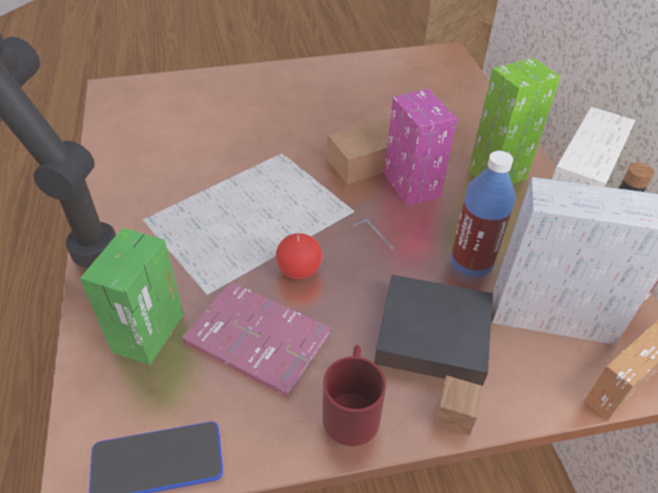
Query: Which is closer to where the photo was taken from, the book located at 257,337 or the phone located at 155,461?
Result: phone
Query: How far is the box located at 359,150 from where the picture was taken? Report lengths in centimetres. Just the number.
Result: 106.5
Query: Given 300 centimeters, is the surface at 458,136 nearer the camera than that? Answer yes or no.
Result: yes
Query: Given the surface at 201,336 and the surface at 9,183, return the one closer to the camera.
Result: surface at 201,336
Query: Relative to the camera, is the surface at 6,253 nearer than the surface at 470,161? Answer yes or no.
Result: no
Query: Determine whether the surface at 515,248 is located at a distance greater than 200 centimeters from the camera. Answer yes or no.
Result: no
